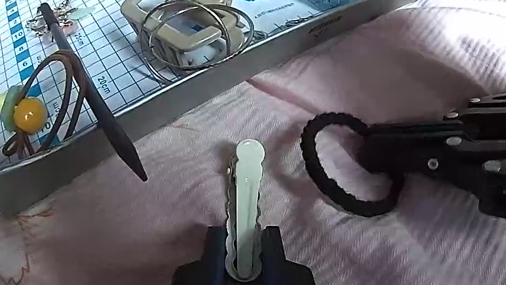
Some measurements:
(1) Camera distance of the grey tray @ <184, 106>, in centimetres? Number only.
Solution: 14.4
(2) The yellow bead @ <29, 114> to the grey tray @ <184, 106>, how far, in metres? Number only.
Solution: 0.076
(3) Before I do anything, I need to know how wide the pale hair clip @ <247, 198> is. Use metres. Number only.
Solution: 0.013
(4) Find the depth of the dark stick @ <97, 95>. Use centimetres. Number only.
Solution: 11.2
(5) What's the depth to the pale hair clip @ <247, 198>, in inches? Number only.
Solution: 4.9
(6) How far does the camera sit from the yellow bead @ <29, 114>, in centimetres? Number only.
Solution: 13.6
